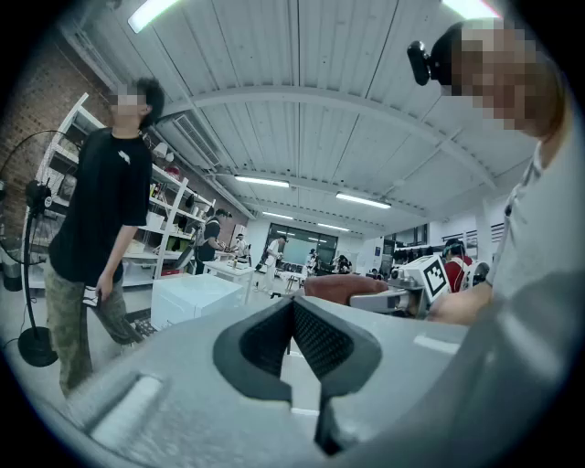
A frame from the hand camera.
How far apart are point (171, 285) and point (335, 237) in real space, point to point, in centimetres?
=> About 509.4 centimetres
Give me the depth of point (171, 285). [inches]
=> About 19.6 inches
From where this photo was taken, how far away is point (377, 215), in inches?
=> About 153.2 inches
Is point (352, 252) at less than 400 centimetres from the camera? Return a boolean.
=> False
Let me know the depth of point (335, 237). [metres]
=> About 5.084 metres
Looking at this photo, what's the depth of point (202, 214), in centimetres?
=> About 274.7 centimetres
